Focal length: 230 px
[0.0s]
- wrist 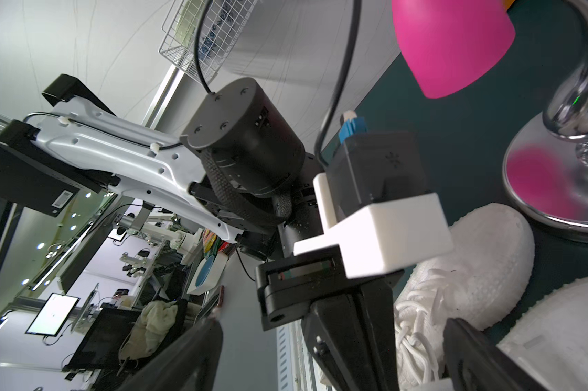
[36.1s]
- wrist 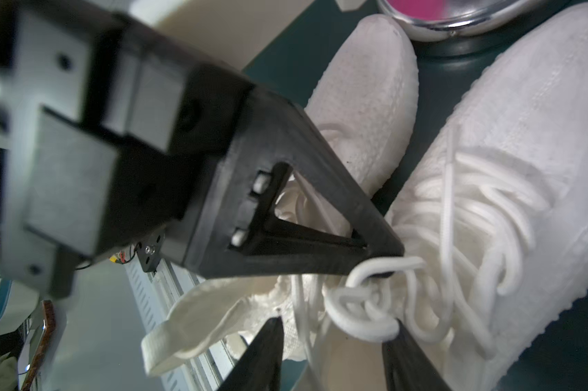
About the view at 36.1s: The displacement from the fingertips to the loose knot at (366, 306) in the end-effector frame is 16 mm to the right, 13 mm up and 2 mm forward.
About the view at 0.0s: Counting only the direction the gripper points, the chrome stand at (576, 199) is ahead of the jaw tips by 124 mm.
